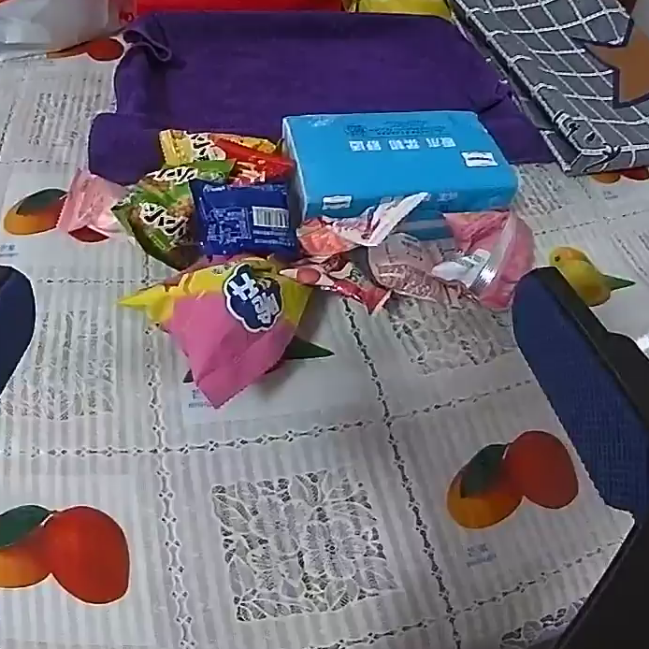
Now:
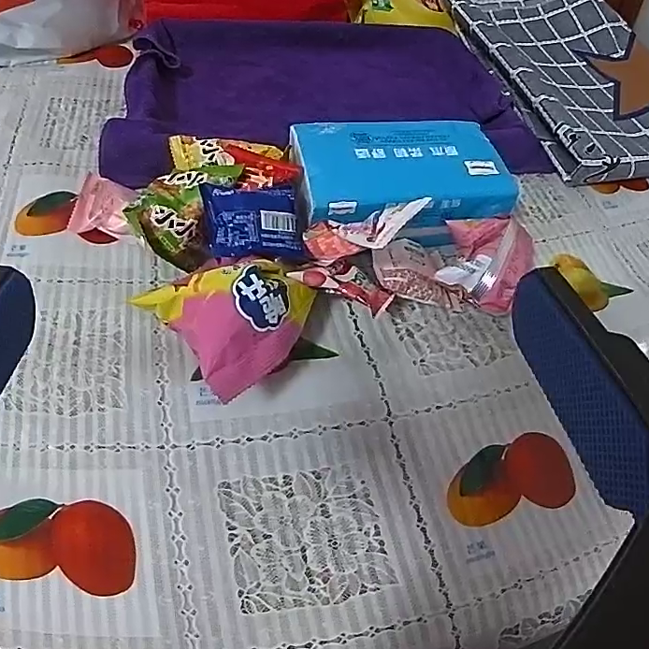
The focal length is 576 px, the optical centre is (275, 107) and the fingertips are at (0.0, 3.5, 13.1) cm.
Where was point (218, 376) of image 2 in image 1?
[209, 379]
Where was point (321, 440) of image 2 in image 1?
[317, 443]
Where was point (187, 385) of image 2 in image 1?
[179, 387]
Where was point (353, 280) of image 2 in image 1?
[349, 276]
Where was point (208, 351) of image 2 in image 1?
[199, 352]
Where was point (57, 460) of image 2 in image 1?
[49, 466]
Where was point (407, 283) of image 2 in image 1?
[404, 279]
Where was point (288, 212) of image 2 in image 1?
[281, 208]
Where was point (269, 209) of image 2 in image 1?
[261, 205]
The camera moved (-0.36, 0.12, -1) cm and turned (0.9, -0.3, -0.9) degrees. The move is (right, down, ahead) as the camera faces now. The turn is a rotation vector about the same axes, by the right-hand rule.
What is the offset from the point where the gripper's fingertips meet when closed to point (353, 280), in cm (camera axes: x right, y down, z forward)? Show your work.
Same point in image 1: (349, 276)
Lens distortion: small
With the camera's turn undone = (349, 276) rotated by (-0.9, 0.3, 0.9) degrees = (350, 287)
Shift in y = 287 - 280 = 7 px, too small to triangulate
Depth by eye ≈ 32.8 cm
Right of the camera ≈ 4.7 cm
Down from the camera ≈ 10.2 cm
From the fingertips = (right, down, depth) - fingertips = (4.7, 10.2, 32.8) - (0.0, 3.5, 13.1) = (4.7, 6.7, 19.7) cm
Would the fingertips close on that exact spot? no
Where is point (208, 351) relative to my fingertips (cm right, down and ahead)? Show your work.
Same point in image 1: (199, 352)
Lens distortion: too large to triangulate
Depth by eye ≈ 26.4 cm
Right of the camera ≈ -3.3 cm
Down from the camera ≈ 12.0 cm
From the fingertips = (right, down, depth) - fingertips = (-3.3, 12.0, 26.4) - (0.0, 3.5, 13.1) = (-3.3, 8.5, 13.3) cm
Would the fingertips close on that exact spot? no
